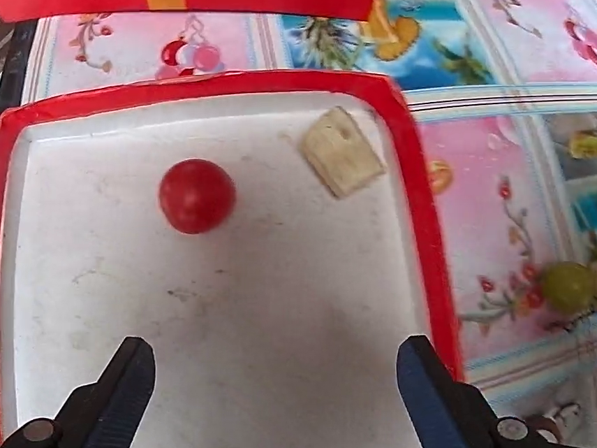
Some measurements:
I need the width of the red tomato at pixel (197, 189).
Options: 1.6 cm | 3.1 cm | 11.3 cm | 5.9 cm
3.1 cm
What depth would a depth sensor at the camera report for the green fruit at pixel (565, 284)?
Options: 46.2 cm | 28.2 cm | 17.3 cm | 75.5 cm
17.3 cm
